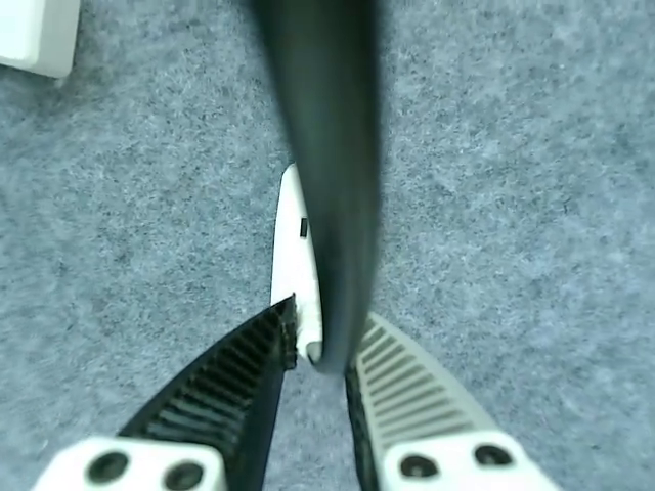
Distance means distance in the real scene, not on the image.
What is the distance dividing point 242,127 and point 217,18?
0.03 metres

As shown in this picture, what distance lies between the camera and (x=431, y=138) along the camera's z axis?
14.1 centimetres

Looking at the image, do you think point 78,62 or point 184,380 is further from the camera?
point 78,62

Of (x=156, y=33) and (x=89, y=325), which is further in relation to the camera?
(x=89, y=325)

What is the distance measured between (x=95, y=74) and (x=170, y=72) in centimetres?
2.2

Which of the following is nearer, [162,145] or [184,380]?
[184,380]

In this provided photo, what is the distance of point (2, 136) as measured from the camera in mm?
144

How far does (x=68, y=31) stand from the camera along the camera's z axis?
133 mm

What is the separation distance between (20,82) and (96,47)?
2.6 centimetres

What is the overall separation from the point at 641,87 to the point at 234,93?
120 mm

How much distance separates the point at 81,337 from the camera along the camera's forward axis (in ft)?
0.53

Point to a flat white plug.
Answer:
(295,268)

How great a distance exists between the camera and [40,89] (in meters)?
0.14

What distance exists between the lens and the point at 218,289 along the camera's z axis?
0.514 feet

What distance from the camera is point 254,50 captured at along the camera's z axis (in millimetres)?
135

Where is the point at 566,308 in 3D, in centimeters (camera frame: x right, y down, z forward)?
(8.0, 2.1, 15.6)

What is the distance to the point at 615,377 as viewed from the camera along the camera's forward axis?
0.16 metres

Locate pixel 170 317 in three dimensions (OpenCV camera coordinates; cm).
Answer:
(-5.4, 2.5, 16.0)
